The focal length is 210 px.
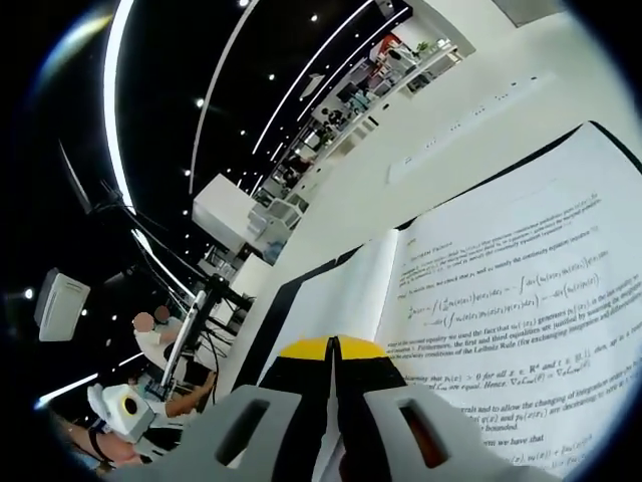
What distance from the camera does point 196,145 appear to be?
2811mm

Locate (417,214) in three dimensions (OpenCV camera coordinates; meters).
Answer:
(0.082, -0.029, 0.183)

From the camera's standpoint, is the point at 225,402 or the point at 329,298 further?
the point at 329,298

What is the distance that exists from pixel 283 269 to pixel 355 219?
0.251m

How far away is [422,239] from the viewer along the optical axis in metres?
0.136

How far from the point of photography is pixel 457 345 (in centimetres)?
7.2

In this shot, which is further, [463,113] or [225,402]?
[463,113]

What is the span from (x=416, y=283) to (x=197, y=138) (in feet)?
12.643

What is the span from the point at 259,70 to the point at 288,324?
415.5cm

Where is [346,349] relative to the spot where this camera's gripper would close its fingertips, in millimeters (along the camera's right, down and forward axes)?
(4, -12, -33)

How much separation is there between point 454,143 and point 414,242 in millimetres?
155

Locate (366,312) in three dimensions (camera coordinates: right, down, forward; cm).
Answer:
(2.7, 4.8, 14.4)

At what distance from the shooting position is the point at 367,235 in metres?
0.243

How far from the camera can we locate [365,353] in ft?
0.288

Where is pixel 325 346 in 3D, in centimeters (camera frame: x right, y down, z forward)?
(-0.2, 4.9, 9.4)

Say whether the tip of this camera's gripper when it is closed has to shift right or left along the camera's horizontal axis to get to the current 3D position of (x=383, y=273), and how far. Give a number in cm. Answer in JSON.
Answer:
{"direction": "right", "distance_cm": 3.6}

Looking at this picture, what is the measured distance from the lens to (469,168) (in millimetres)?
151

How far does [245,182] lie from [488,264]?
6.037 m

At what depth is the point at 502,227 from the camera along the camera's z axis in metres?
0.084

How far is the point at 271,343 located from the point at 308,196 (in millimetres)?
2692

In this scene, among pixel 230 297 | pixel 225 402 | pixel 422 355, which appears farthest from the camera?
pixel 230 297

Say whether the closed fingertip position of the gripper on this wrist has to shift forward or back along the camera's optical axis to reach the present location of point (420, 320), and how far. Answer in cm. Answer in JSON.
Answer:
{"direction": "back", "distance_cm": 2.8}

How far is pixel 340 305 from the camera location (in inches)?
7.28

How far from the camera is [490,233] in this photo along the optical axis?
0.294 ft

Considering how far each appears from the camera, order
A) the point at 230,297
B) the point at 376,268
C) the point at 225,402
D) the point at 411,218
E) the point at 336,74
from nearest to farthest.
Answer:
the point at 225,402 < the point at 376,268 < the point at 411,218 < the point at 230,297 < the point at 336,74

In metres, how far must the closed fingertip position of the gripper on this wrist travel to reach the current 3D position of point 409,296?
0.055

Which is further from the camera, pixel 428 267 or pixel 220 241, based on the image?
pixel 220 241
